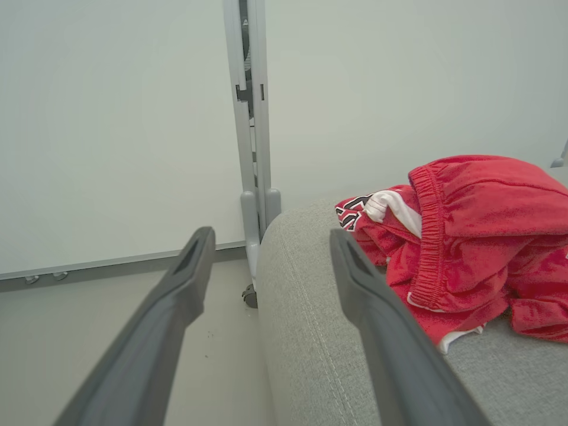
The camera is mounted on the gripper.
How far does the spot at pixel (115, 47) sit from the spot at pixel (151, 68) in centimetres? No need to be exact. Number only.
8
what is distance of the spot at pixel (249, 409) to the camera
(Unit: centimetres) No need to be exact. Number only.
52
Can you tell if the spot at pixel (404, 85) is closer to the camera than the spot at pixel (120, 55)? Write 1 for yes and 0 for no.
0
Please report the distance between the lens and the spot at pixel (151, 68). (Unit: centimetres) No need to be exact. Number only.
59
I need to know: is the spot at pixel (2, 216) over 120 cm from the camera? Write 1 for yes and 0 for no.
0
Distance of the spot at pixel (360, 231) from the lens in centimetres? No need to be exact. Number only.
30
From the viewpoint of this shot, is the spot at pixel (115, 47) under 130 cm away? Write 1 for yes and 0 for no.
1
